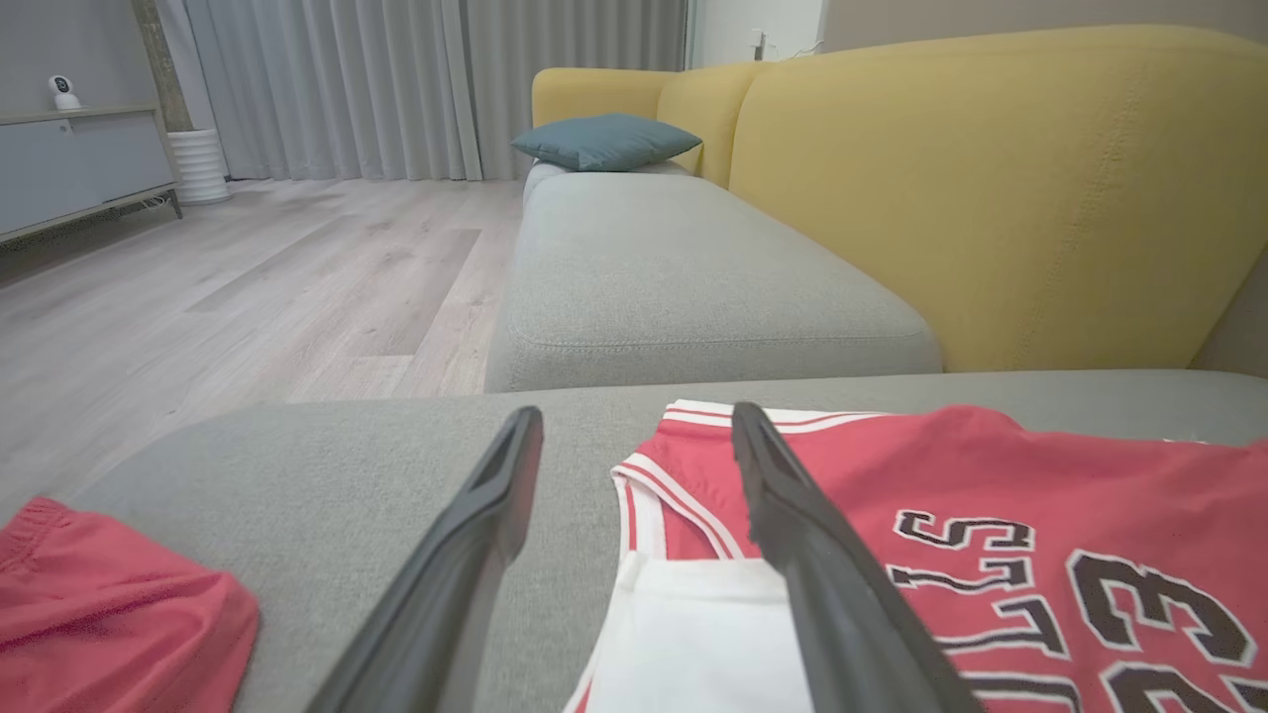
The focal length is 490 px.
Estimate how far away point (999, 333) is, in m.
0.577
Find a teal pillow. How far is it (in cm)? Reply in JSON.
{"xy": [614, 142], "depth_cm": 151.1}
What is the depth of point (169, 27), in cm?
254.8
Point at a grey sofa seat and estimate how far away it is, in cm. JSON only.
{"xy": [671, 290], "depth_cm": 60.0}
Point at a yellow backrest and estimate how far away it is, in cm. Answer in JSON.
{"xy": [1023, 169], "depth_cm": 52.7}
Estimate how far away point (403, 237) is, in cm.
208.9
